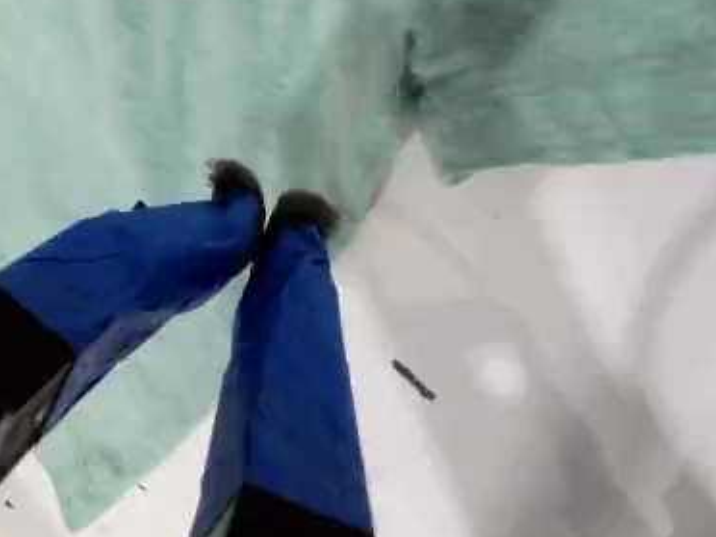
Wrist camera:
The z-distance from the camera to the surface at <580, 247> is 26.5 cm.
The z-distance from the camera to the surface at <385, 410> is 29.5 cm.
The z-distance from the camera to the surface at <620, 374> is 26.9 cm.
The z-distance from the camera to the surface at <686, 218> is 25.3 cm.
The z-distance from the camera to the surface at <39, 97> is 30.5 cm.
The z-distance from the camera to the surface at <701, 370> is 26.0 cm.
